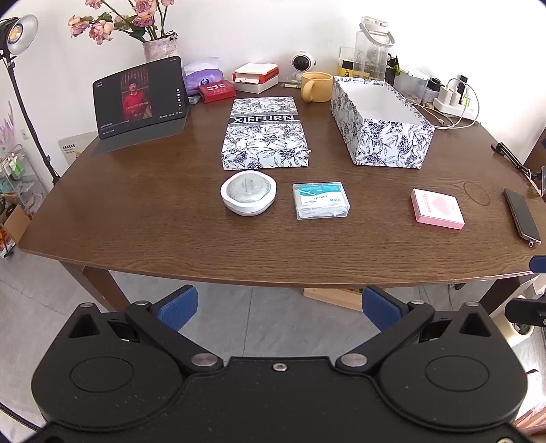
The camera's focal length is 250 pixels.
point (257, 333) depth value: 87 cm
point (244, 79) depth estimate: 69 cm
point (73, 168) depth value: 50 cm
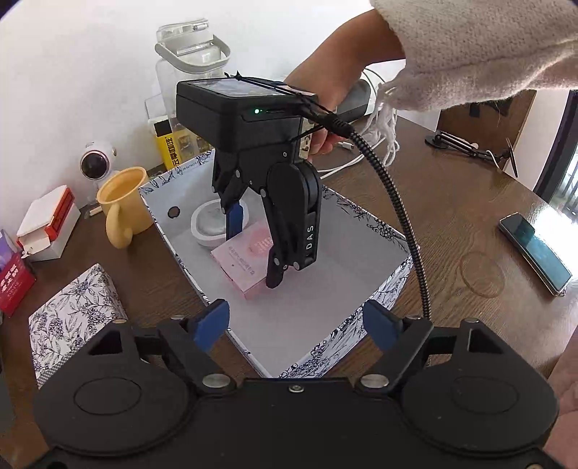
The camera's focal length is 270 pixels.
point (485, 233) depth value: 32 cm
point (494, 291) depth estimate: 26 cm
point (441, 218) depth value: 34 cm
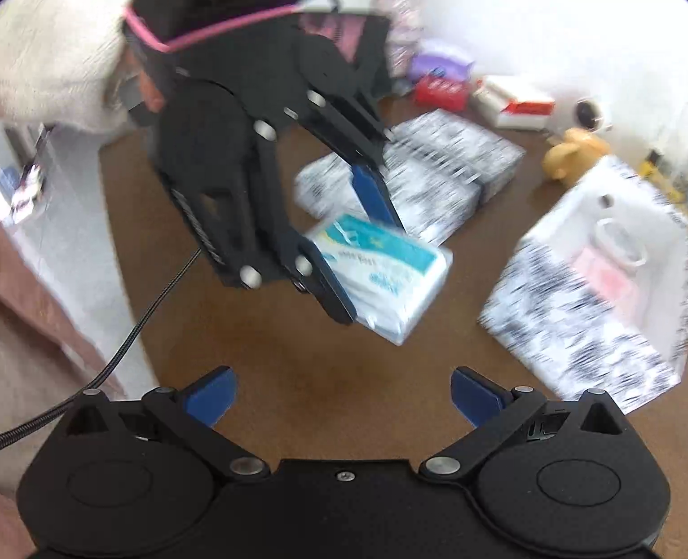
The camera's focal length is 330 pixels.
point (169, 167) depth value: 11 cm
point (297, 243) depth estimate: 16 cm
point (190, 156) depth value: 12 cm
